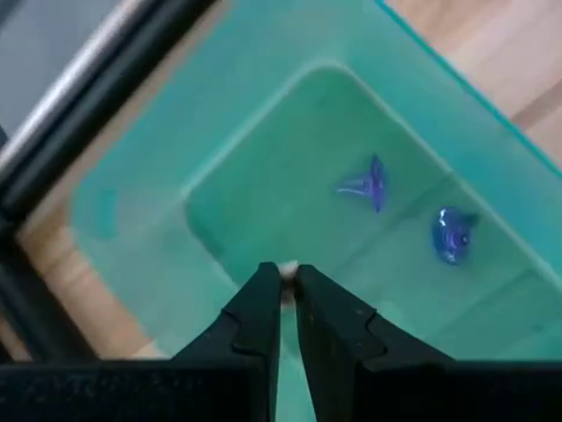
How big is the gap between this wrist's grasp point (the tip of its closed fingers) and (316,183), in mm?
79

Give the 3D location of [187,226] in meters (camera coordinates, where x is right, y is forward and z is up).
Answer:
(-0.049, 0.194, -0.008)

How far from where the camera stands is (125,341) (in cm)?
20.6

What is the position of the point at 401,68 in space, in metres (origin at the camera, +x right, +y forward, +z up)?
(0.052, 0.170, 0.062)

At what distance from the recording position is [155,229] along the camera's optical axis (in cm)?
18.9

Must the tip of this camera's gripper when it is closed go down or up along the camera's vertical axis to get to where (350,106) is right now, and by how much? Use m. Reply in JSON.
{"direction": "up", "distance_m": 0.067}

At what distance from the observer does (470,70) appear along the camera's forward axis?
0.164 m

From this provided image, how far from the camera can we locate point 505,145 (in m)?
0.162

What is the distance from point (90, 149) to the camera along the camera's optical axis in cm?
20.4

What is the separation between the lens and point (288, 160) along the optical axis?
0.182m

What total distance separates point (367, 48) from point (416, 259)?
0.315ft

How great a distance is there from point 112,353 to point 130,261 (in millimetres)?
66

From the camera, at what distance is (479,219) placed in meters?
0.166

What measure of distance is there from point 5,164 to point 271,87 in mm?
155

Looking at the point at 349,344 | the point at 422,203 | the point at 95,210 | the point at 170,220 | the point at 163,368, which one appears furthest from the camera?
the point at 170,220

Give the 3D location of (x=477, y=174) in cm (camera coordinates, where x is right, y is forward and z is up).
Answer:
(8.2, 16.5, 1.5)

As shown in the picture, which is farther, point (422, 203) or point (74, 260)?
point (74, 260)

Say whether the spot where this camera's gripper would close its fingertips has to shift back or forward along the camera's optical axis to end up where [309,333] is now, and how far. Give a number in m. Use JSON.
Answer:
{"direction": "back", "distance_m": 0.025}

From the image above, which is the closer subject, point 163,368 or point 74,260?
point 163,368

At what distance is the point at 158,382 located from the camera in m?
0.034

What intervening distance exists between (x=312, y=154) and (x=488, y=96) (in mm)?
76

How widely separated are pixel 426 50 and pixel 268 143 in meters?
0.079

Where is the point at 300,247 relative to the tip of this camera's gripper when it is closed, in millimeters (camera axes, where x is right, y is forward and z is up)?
(7, 73, 2)

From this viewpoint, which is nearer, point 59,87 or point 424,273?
point 424,273

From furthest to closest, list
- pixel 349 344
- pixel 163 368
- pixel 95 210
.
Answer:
1. pixel 95 210
2. pixel 349 344
3. pixel 163 368

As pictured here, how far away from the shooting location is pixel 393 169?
0.564 ft

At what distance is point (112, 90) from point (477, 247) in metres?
0.184
